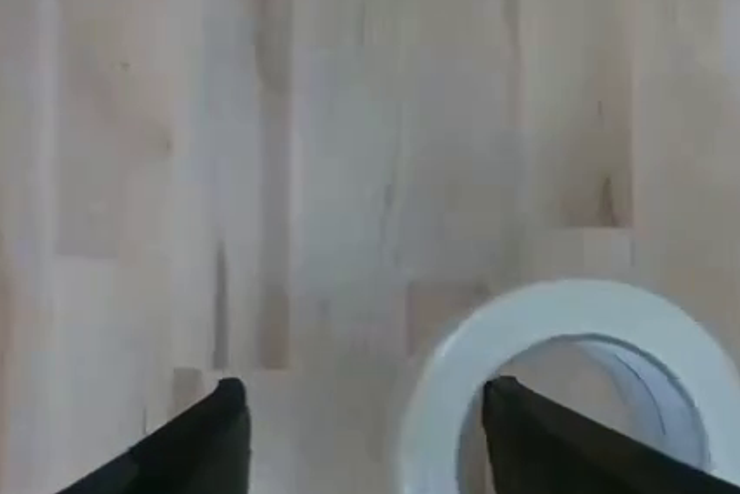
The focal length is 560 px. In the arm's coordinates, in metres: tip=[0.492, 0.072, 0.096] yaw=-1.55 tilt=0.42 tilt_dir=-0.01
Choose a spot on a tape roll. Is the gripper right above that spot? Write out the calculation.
Tape roll: at (666, 362)
Going straight down, the gripper lands at: (340, 369)
Gap right in the image ≈ 0.103 m
Gap up in the image ≈ 0.004 m
Image right, in the arm's axes = (cos(yaw), sin(yaw)) = (cos(-1.55), sin(-1.55)) = (0.021, -1.000)
Image up, in the arm's axes = (-sin(yaw), cos(yaw)) = (1.000, 0.021)
Move = gap right × image right + gap up × image up = 0.103 × (0.021, -1.000) + 0.004 × (1.000, 0.021) = (0.006, -0.103) m
New position = tip + move = (0.492, 0.072) + (0.006, -0.103) = (0.498, -0.031) m
Length of the move = √(0.006² + (-0.103)²) = 0.103 m
Lined up (within 0.02 m)? 0.103 ≥ 0.02, so no
